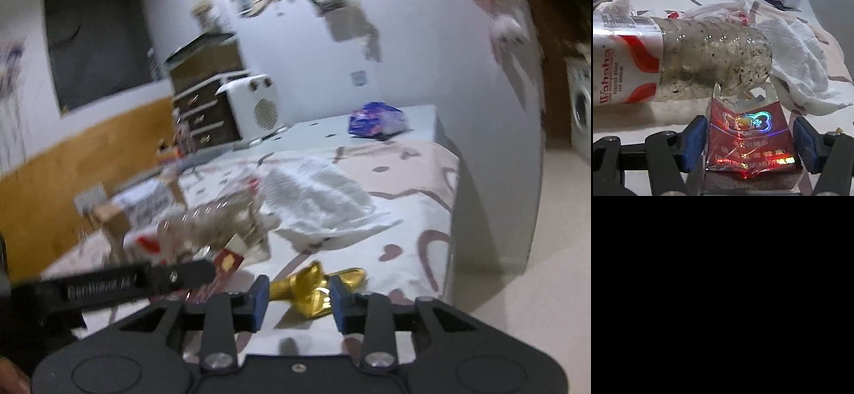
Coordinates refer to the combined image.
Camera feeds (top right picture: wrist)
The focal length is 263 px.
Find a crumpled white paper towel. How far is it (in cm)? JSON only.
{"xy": [804, 57], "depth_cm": 27.9}
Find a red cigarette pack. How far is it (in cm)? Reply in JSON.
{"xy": [750, 137], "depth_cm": 13.1}
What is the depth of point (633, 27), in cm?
16.7
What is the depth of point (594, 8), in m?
0.214
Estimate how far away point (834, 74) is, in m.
0.383
